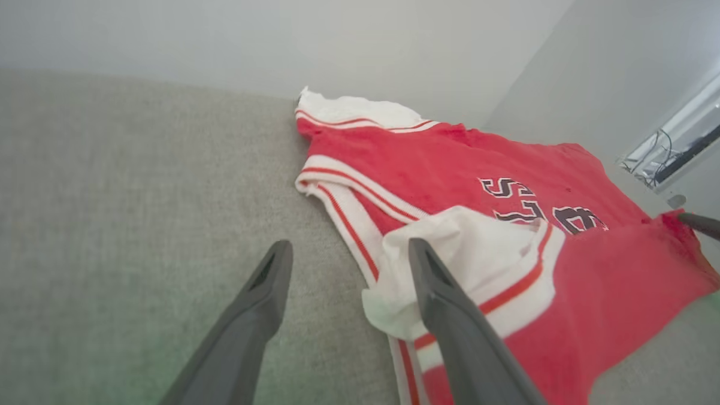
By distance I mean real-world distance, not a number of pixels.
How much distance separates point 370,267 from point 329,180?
64 mm

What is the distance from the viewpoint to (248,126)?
0.740 feet

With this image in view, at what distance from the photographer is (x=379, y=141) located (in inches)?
9.39

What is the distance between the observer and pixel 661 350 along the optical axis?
0.653ft

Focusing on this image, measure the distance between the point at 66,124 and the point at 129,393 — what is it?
0.172m

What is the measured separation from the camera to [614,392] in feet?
0.532

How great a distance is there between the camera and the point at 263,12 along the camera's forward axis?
353mm

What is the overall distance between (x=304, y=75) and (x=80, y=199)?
1.139ft

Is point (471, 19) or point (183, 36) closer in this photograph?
point (183, 36)

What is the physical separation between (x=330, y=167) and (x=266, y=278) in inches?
4.62

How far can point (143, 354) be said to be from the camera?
0.106 metres

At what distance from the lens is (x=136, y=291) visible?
119 mm

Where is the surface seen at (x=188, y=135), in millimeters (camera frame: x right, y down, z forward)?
(-118, -46, 198)

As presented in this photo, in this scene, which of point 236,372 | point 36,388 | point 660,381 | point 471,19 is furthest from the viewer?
point 471,19

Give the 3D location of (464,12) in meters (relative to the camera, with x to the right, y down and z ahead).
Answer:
(0.159, -0.288, 0.437)

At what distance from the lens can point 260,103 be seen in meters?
0.256

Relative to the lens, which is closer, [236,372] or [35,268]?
[236,372]

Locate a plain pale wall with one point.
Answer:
(242, 33)
